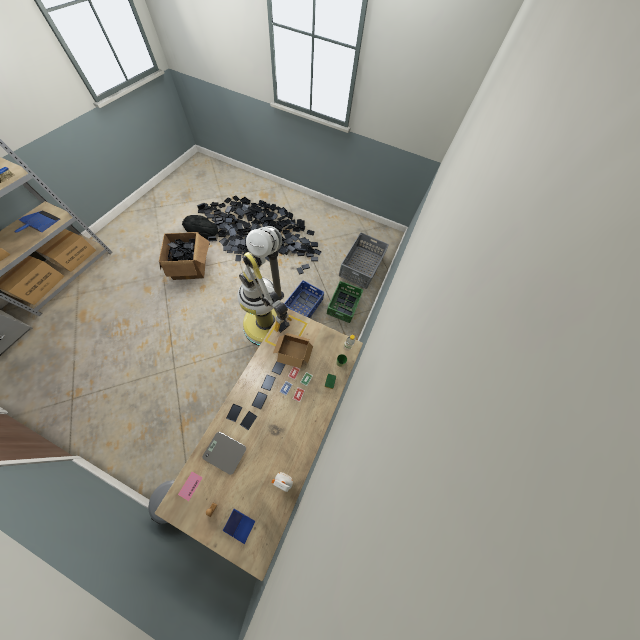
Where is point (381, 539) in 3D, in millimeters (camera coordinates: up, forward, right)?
(-262, 295, 73)

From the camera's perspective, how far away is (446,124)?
7.926 feet

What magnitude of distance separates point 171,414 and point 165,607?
54.49 inches

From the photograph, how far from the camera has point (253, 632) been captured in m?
0.89

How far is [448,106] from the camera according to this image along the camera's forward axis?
2305 mm

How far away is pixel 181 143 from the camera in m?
3.74

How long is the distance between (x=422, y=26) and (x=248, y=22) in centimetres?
169.3

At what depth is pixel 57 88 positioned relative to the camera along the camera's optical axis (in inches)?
92.81

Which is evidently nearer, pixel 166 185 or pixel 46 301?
pixel 46 301

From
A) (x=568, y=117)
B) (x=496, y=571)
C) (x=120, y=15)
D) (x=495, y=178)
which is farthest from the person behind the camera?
(x=120, y=15)

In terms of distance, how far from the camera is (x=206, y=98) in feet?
10.70

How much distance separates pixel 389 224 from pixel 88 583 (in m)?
4.12

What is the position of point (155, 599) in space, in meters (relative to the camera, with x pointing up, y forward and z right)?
(-1.375, 1.219, -0.809)

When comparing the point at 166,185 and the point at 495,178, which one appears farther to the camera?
the point at 166,185

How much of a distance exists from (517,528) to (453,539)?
2.50 inches

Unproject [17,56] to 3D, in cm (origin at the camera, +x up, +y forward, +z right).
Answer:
(220.8, 207.6, -253.5)

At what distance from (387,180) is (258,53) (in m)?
1.90

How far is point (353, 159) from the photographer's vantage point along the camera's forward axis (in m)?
3.08

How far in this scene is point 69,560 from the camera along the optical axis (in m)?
1.18

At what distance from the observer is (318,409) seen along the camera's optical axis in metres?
1.70

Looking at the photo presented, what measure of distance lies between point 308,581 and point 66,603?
1267mm

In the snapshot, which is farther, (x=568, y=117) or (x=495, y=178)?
(x=495, y=178)

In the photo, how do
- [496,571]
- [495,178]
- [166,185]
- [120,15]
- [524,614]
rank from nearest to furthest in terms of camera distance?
[524,614] < [496,571] < [495,178] < [120,15] < [166,185]
